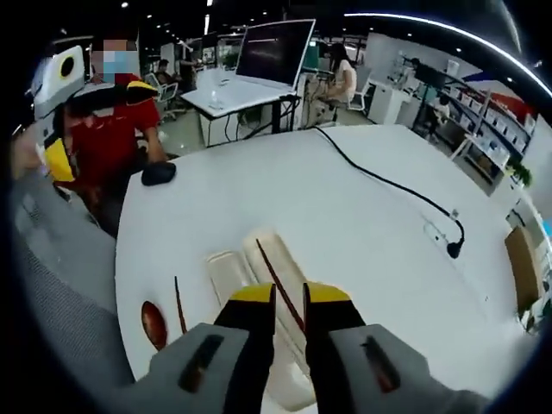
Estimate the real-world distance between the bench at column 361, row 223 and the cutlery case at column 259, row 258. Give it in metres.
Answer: 0.188 meters.
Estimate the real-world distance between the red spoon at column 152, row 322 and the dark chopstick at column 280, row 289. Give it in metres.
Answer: 0.185 meters.
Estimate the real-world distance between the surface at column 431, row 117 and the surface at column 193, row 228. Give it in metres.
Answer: 4.622 meters.
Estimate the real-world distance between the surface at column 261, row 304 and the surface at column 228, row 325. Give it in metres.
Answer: 0.023 meters.
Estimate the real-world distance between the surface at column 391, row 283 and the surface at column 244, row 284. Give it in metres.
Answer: 0.217 meters.
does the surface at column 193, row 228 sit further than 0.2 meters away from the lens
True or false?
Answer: True.
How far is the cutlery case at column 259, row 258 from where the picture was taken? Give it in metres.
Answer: 0.245 meters.
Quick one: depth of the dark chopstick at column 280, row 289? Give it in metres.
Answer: 0.215 meters.
